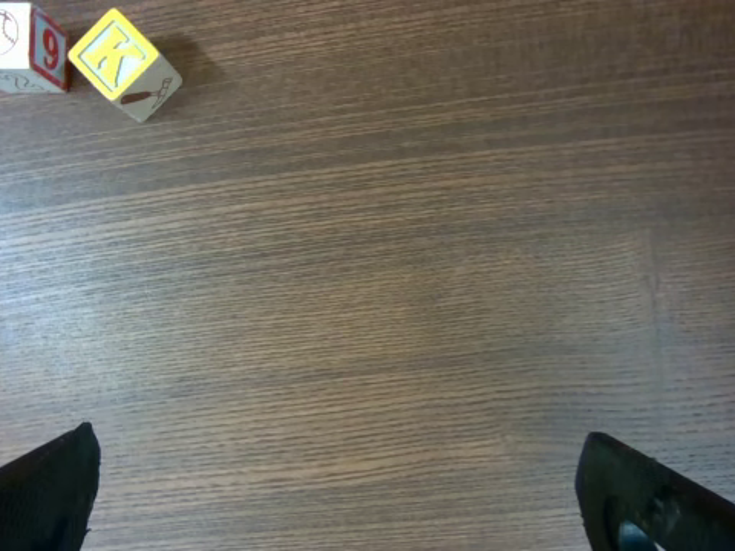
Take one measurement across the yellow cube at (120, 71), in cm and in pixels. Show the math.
Actual span ≈ 3.0 cm
Edge pixels: (101, 91), (149, 43)
Span in the image = √((149 − 101)² + (91 − 43)²) = 68 px
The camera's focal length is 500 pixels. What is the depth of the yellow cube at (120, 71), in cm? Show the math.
Depth = focal length × actual span ÷ span in the image = 500 × 3.0 ÷ 68 = 22.1 cm
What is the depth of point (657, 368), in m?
0.233
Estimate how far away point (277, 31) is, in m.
0.240
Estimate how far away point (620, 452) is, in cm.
8.2
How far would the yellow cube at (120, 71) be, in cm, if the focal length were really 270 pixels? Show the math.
Depth = focal length × actual span ÷ span in the image = 270 × 3.0 ÷ 68 = 11.9 cm
